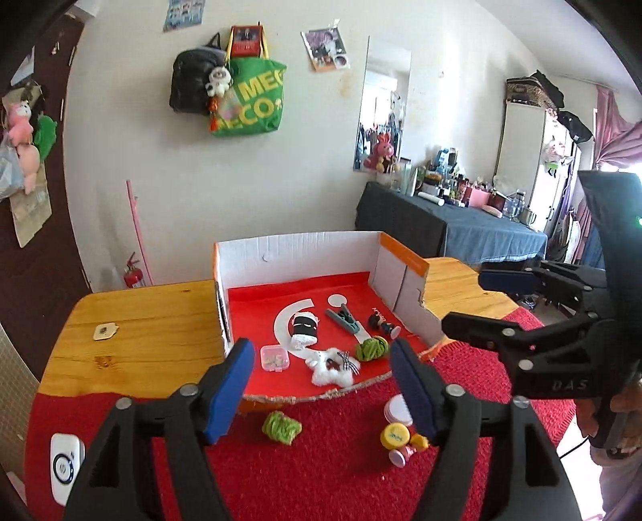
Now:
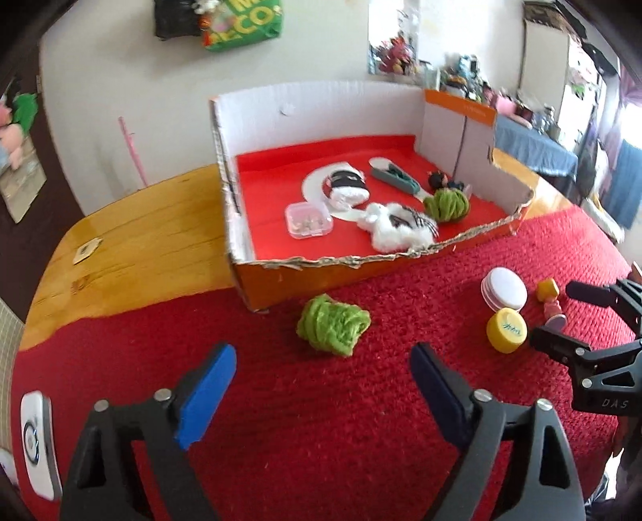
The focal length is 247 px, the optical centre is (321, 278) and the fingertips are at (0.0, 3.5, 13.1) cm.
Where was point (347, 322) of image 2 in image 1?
[288, 429]
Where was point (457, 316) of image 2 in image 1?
[360, 426]
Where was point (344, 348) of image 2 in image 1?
[286, 441]
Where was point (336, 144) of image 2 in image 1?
[305, 282]
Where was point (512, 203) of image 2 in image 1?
[432, 338]
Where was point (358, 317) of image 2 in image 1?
[294, 426]
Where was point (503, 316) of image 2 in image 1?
[391, 429]
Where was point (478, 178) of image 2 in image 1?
[410, 315]
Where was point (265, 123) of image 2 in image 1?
[251, 266]
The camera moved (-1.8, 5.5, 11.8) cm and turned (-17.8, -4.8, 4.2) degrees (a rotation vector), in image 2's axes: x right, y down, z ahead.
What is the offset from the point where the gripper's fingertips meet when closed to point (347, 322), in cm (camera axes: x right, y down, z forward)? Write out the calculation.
Same point in image 1: (288, 429)
Lens distortion: too large to triangulate
Depth by eye: about 12.1 cm
Right of the camera = (x - centre x) * depth / focal length = (347 - 321) * 12.1 / 247 = 1.3 cm
Down from the camera = (y - centre y) * depth / focal length = (322 - 278) * 12.1 / 247 = 2.2 cm
Offset = (right, down, depth) - fingertips = (1.3, 2.2, 12.1) - (0.0, 3.5, 13.1) = (1.3, -1.3, -1.0) cm
Between the fingers? maybe
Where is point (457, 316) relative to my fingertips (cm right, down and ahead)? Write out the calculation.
Same point in image 1: (360, 426)
Lens distortion: too large to triangulate
Depth by eye: about 14.4 cm
Right of the camera: about 9.0 cm
Down from the camera: about 2.5 cm
Offset = (right, down, depth) - fingertips = (9.0, 2.5, 14.4) - (0.0, 3.5, 13.1) = (9.0, -1.0, 1.3) cm
Between the fingers? no
